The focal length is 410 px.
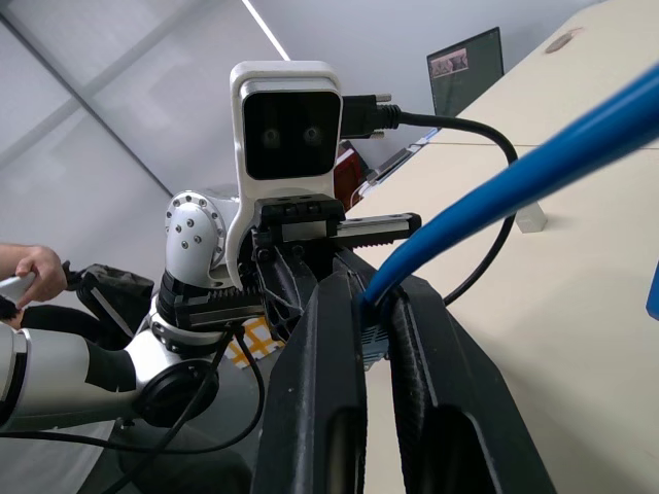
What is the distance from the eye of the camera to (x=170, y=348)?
1.115 ft

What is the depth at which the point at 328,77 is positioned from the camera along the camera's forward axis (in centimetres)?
16.4

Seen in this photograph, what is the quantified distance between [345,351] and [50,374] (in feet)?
1.028

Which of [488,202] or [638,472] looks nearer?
[488,202]

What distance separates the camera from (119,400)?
0.330 m

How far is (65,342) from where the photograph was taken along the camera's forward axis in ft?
1.024

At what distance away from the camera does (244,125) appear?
0.520 ft

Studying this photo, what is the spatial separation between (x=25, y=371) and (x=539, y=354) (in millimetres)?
350

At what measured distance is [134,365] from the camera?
346mm

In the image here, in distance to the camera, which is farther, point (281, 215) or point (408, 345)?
point (281, 215)

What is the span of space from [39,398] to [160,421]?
9.9 centimetres

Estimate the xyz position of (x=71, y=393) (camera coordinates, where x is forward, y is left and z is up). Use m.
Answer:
(0.300, 0.191, -0.107)

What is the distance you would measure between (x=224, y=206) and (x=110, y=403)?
0.194 m

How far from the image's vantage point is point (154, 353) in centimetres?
34.3

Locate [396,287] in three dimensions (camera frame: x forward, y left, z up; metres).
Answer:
(0.079, -0.014, -0.007)

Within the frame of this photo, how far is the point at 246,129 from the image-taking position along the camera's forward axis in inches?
6.30

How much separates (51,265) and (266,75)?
3.179 ft

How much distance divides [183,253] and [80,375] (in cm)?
13.0

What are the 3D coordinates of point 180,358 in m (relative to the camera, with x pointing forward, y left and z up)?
(0.343, 0.124, -0.092)

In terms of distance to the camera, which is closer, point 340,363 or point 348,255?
point 340,363

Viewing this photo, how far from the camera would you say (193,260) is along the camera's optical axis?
0.927ft
